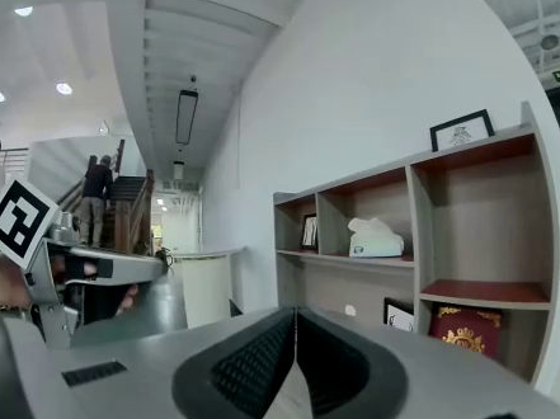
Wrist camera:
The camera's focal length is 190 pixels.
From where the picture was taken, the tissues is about 45.7 cm away.
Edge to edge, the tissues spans 12.9 cm.
